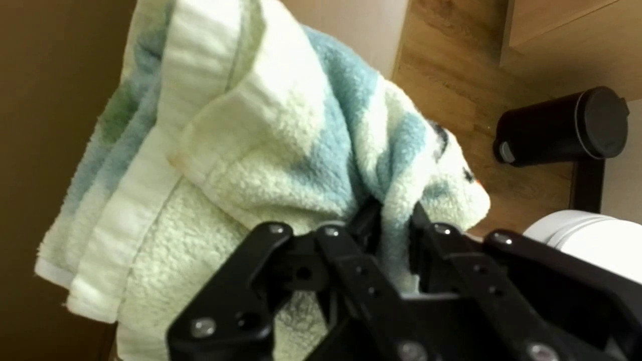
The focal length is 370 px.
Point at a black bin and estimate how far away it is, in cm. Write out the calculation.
Location: (556, 127)
Edge pixels: (558, 98), (563, 161)
Size in pixels = sqrt((563 - 558)^2 + (161 - 98)^2) = 63 px
Actual size: about 19.0 cm
Distance = focal length * actual size / size in pixels = 370 * 19.0 / 63 = 111.6 cm
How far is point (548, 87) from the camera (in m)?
1.333
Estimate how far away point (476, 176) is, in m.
1.195
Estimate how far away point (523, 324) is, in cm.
8.0
